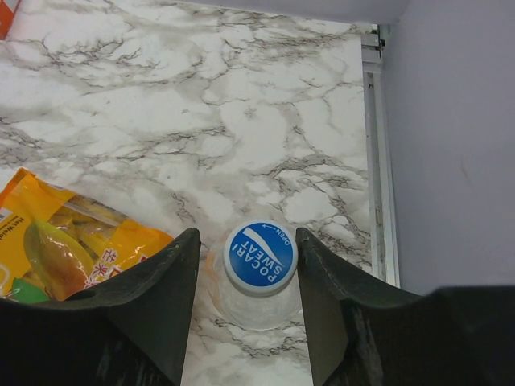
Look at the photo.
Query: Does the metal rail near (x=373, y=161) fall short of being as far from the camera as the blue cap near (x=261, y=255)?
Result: no
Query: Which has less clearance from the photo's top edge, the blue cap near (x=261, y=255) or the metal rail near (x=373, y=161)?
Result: the metal rail
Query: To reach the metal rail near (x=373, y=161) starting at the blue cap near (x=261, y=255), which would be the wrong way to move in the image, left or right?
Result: left
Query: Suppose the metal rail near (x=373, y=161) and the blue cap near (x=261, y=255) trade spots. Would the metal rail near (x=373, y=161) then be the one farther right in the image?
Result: no
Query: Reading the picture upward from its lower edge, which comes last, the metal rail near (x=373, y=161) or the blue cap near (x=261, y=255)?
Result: the metal rail
